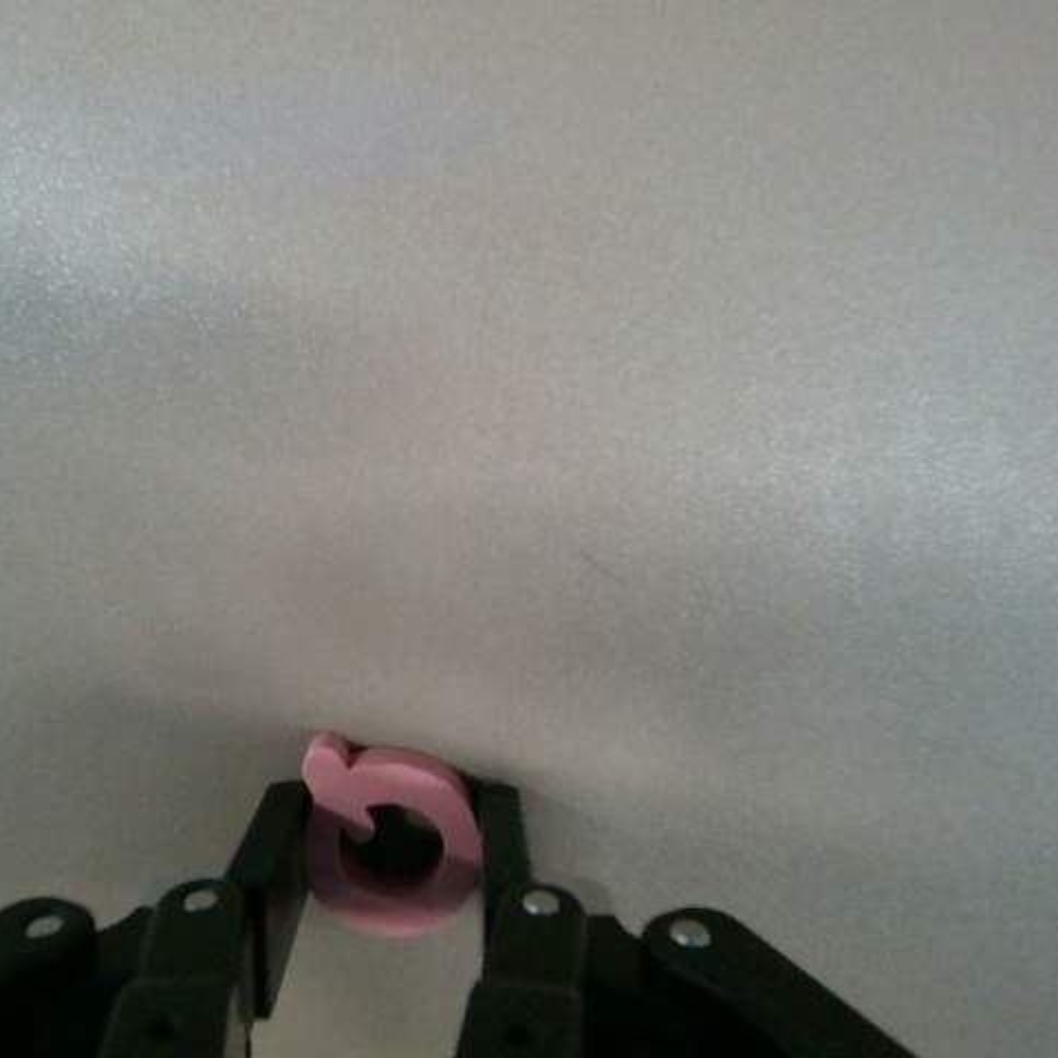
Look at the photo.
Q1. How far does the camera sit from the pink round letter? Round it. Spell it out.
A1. Six inches

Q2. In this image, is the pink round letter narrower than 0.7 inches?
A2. No

